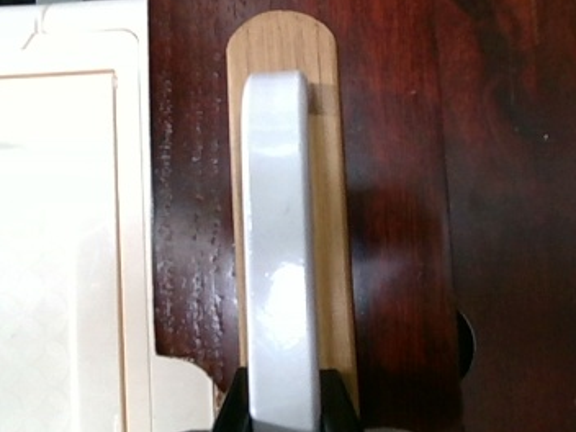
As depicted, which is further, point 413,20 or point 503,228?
point 503,228

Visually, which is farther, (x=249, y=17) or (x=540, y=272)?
(x=540, y=272)

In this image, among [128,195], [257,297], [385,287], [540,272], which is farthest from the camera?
[128,195]

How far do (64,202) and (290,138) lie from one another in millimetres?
192

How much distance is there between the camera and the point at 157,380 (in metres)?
0.294

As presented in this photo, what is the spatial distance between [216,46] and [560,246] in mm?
180

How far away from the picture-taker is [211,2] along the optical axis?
0.168 meters

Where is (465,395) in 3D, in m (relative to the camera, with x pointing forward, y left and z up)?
(0.276, -0.077, -0.077)

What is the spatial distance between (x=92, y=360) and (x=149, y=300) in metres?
0.037

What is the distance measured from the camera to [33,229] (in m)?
0.299

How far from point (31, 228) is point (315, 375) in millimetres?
209

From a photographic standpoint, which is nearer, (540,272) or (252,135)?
(252,135)

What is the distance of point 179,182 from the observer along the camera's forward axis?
0.169m

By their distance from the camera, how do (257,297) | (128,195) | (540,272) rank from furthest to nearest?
(128,195) > (540,272) > (257,297)

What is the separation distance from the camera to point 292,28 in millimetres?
162

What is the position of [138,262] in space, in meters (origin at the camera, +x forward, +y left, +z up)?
(0.294, 0.067, -0.020)

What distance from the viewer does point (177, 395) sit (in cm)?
29.3

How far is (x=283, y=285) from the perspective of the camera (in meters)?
0.131

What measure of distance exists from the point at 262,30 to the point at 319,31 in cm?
1.5

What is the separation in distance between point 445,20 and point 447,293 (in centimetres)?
15.7

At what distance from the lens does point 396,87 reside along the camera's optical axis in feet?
0.530

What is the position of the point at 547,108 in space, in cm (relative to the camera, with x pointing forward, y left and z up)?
(26.8, -11.4, 4.7)

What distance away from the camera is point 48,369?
11.82 inches
